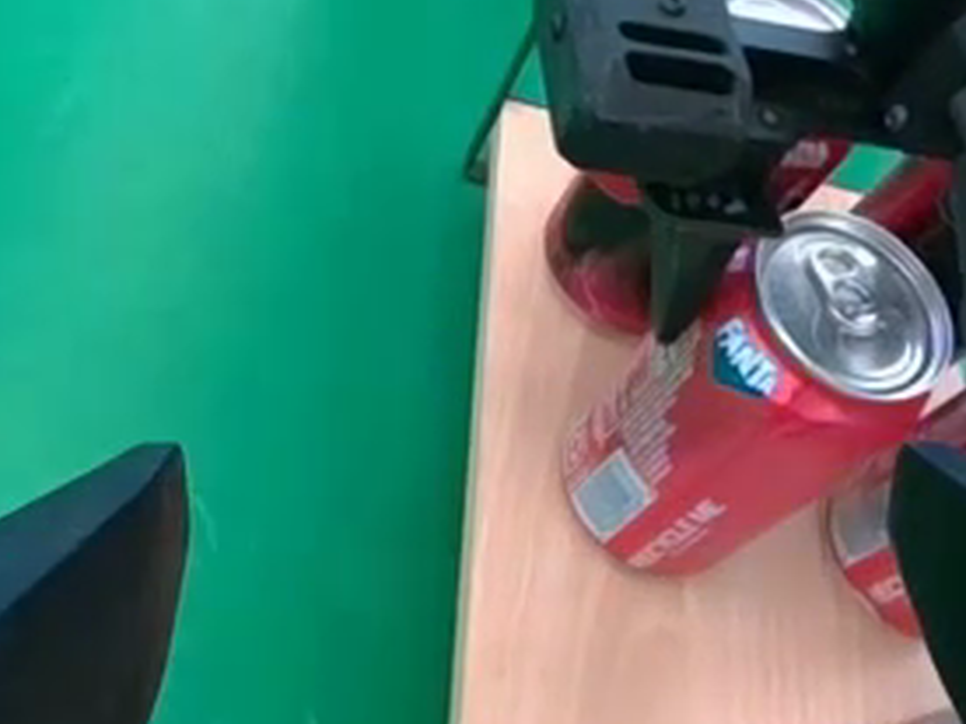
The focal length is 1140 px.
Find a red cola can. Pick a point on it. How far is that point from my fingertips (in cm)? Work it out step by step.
Where the fingertips would meet: at (541, 496), depth ≈ 11.0 cm
Red cola can: at (757, 407), depth ≈ 28.1 cm
Ahead = object depth - fingertip depth = 28.1 - 11.0 = 17.1 cm
Right of the fingertips ≈ 7.0 cm
Down from the fingertips ≈ 0.8 cm
Straight-line distance = √(ahead² + right² + down²) = √(17.1² + 7.0² + 0.8²) = 18.5 cm
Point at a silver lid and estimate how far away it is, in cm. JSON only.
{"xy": [852, 299], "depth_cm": 28.6}
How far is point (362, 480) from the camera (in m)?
0.401
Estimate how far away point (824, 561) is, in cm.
38.5
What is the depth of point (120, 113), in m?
0.451
